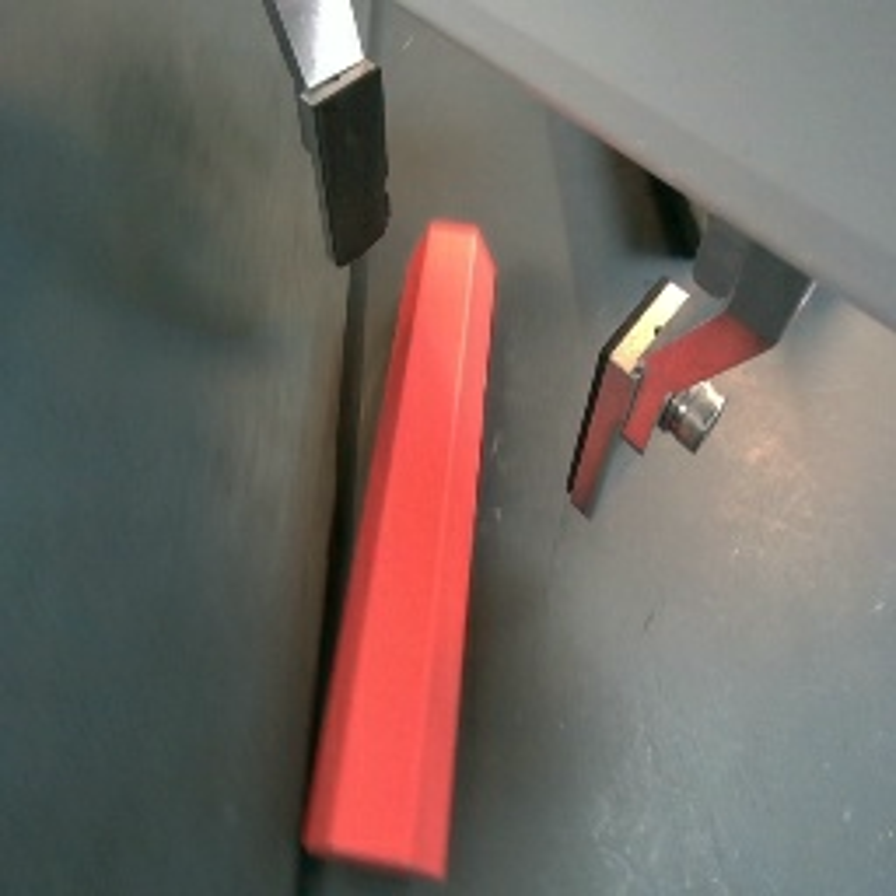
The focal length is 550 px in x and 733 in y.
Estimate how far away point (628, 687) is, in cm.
15.8
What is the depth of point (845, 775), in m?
0.149
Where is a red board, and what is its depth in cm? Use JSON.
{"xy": [383, 771], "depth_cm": 12.0}
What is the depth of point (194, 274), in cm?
15.8
